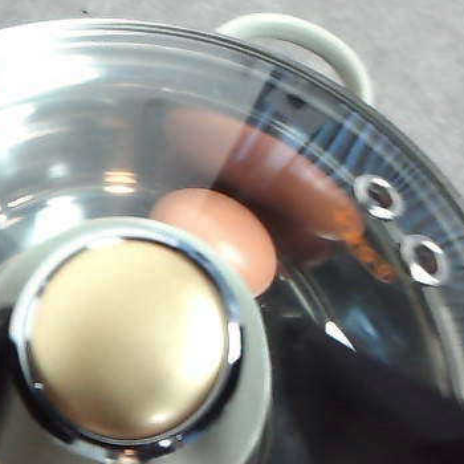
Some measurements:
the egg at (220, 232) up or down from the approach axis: down
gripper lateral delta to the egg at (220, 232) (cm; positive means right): 3.2
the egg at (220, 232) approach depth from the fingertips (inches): 4.4
